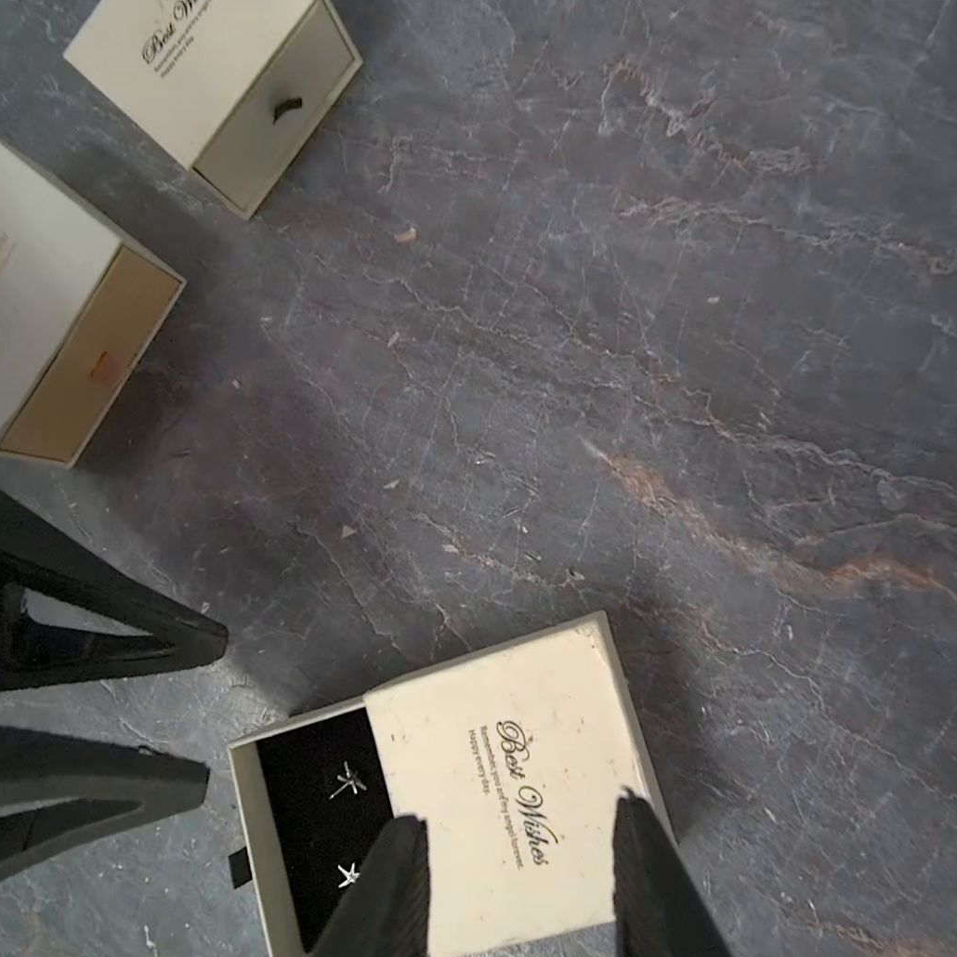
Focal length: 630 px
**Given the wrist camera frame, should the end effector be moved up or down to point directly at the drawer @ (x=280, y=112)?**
up

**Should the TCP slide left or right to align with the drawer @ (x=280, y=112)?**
left

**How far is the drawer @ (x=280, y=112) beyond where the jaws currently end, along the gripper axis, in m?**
0.22 m

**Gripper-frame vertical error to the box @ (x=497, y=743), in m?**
0.06 m down

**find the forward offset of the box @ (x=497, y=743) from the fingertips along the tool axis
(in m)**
0.08 m

